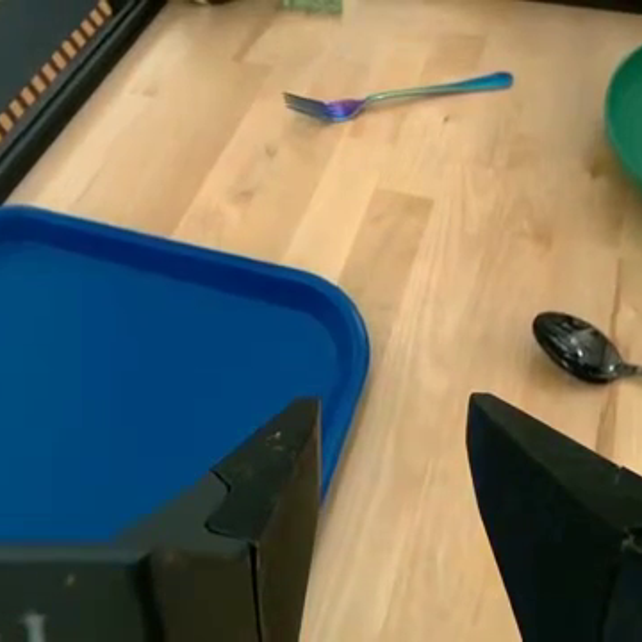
Test item: indicate whether the spoon near (x=576, y=346) is located left or right of the gripper. Answer in a sentence. -> To bring the tool in line with the spoon near (x=576, y=346), nudge it right.
What's the distance from my viewpoint to the spoon near (x=576, y=346)? Answer in a sentence. -> The spoon near (x=576, y=346) lies at roughly 36.3 cm from the camera.
